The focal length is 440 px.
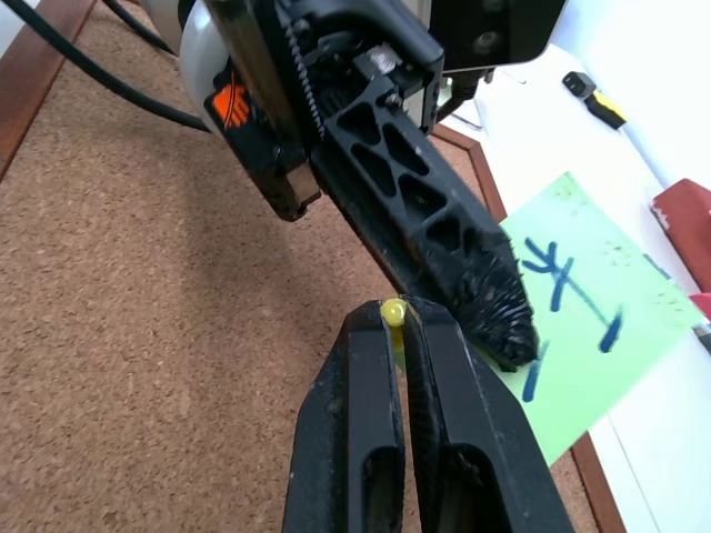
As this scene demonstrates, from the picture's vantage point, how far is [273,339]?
167mm

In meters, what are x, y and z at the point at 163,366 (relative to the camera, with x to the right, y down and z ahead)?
(-0.060, 0.032, 0.140)

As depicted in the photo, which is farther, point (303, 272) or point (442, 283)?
point (303, 272)

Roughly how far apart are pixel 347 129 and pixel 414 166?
0.019 meters

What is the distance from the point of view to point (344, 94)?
10.6 cm

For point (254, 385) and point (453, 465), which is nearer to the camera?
point (453, 465)

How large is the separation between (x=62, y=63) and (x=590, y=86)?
729 millimetres

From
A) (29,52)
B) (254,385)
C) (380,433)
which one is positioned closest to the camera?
(380,433)

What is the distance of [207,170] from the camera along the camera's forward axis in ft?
0.641

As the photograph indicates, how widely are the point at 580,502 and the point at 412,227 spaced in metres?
0.185

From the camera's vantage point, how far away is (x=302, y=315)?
0.588ft

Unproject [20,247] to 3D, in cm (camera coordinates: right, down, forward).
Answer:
(-10.6, -0.7, 13.7)

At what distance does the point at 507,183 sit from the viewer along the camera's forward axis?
0.372m

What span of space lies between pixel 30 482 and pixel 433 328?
4.32 inches

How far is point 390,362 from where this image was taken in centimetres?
7.2

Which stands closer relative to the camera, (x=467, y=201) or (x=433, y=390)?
(x=433, y=390)

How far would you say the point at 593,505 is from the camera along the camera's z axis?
0.673ft

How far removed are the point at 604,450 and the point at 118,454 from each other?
26.5cm

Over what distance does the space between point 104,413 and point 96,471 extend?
0.051 feet

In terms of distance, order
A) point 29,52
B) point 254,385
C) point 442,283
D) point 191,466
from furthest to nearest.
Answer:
point 29,52 → point 254,385 → point 191,466 → point 442,283

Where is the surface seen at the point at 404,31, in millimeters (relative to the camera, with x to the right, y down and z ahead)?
(14, -59, 107)

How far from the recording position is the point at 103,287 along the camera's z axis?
144 millimetres

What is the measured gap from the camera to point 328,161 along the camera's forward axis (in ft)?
0.352
